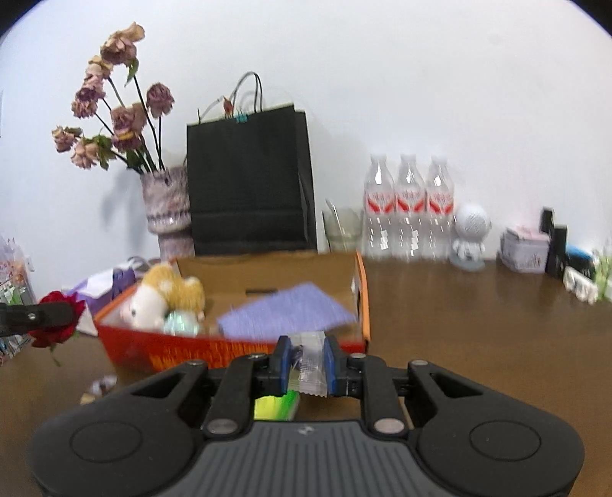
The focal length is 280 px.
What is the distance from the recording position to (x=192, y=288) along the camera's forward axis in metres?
0.399

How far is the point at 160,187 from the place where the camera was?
55.0 cm

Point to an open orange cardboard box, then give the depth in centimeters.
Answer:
(362, 290), 31.6 centimeters

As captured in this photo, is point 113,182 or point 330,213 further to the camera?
point 113,182

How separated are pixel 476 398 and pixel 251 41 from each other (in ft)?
2.432

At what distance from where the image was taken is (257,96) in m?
0.545

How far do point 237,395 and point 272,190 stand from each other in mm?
489

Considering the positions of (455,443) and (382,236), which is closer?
(455,443)

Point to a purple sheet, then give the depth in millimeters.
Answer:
(287, 315), 314 millimeters

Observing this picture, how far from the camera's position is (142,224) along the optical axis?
748 millimetres

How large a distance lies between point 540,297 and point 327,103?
1.889ft

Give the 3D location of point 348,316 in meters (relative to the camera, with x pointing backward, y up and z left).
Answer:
(-0.329, -0.047, -0.049)

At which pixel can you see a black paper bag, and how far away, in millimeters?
(249, 183), 524 millimeters

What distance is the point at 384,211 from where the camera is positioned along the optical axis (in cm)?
54.3

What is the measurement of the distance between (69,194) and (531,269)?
1475 millimetres

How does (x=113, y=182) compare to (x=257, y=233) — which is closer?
(x=257, y=233)

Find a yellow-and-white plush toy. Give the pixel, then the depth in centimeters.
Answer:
[160, 296], 36.1 centimeters

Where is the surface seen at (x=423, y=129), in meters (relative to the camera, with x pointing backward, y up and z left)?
(-0.506, 0.309, -0.246)

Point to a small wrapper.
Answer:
(101, 386)

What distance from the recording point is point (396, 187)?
1.739 ft

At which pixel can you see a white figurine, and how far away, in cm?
(468, 237), 51.9 cm

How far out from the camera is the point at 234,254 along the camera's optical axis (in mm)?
585

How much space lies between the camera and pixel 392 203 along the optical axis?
0.536 metres
